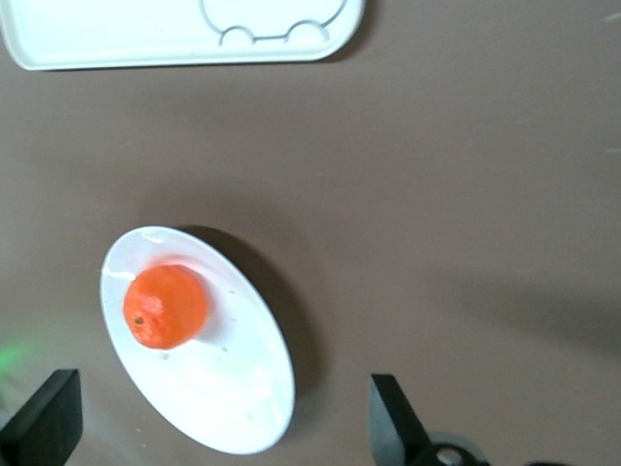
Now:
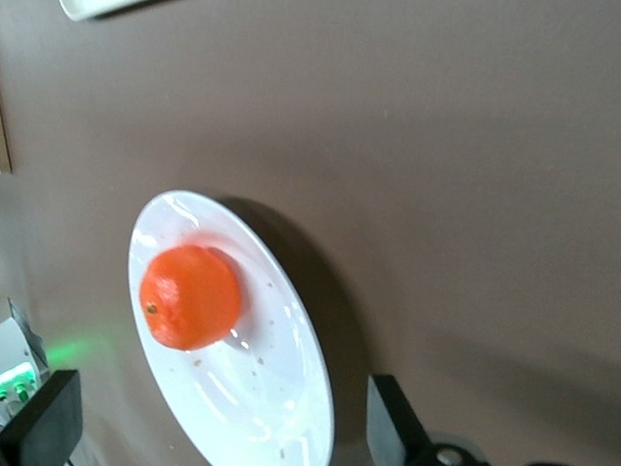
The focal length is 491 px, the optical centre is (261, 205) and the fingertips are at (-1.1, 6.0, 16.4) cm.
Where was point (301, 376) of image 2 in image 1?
[265, 357]
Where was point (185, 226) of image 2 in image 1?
[155, 250]
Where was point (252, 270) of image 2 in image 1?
[215, 281]
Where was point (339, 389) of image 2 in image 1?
[296, 360]
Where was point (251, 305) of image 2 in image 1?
[214, 308]
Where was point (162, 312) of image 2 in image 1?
[149, 322]
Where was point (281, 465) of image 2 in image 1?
[250, 424]
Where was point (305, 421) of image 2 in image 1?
[269, 389]
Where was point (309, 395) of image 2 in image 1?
[272, 370]
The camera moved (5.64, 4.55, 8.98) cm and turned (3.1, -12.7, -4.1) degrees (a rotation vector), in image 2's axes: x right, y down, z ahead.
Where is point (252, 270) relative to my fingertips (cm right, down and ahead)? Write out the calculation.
In image 1: (215, 281)
Lens distortion: small
Without the rotation = (215, 281) rotated by (-3.1, 12.7, 4.1) degrees = (318, 309)
Shift in x = 318 - 252 = 66 px
Pixels from centre = 318 - 261 = 57 px
Depth = (focal length * move right - pixels from centre * move ahead) / shift = (491 * 5.64 - 57 * 8.98) / 66 = (2769.24 - 511.86) / 66 = 2257.38 / 66 = 34.2 cm
Right of the camera = (x - centre x) * depth / focal length = (252 - 261) * 34.2 / 491 = -0.6 cm
Down from the camera = (y - centre y) * depth / focal length = (270 - 205) * 34.2 / 491 = 4.5 cm
Offset = (right, down, depth) - fingertips = (-0.6, 4.5, 34.2) - (-1.1, 6.0, 16.4) = (0.5, -1.5, 17.8) cm
Between the fingers? no
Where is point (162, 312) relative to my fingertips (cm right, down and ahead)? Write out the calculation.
In image 1: (149, 322)
Lens distortion: small
Without the rotation = (149, 322) rotated by (-3.1, 12.7, 4.1) degrees = (250, 343)
Shift in x = 250 - 162 = 88 px
Pixels from centre = 250 - 261 = -11 px
Depth = (focal length * move right - pixels from centre * move ahead) / shift = (491 * 5.64 - (-11) * 8.98) / 88 = (2769.24 - (-98.78)) / 88 = 2868.02 / 88 = 32.6 cm
Right of the camera = (x - centre x) * depth / focal length = (162 - 261) * 32.6 / 491 = -6.6 cm
Down from the camera = (y - centre y) * depth / focal length = (312 - 205) * 32.6 / 491 = 7.1 cm
Offset = (right, down, depth) - fingertips = (-6.6, 7.1, 32.6) - (-1.1, 6.0, 16.4) = (-5.5, 1.1, 16.2) cm
Between the fingers? no
